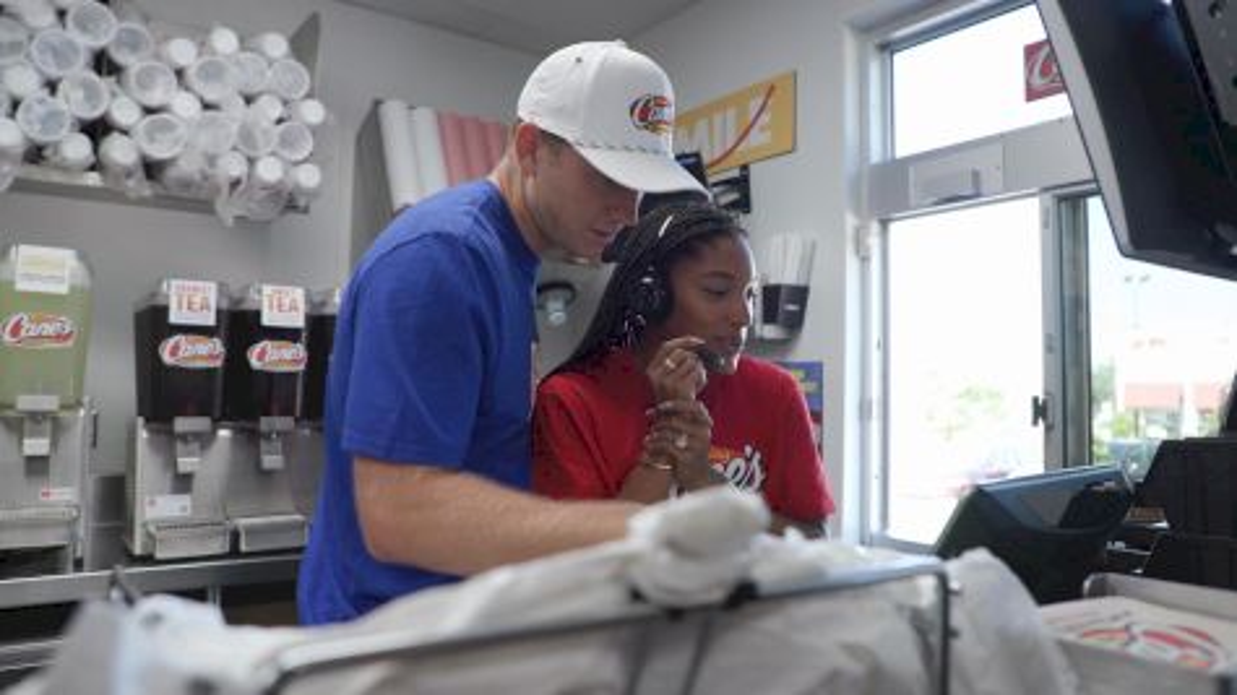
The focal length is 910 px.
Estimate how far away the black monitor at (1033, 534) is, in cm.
100.1
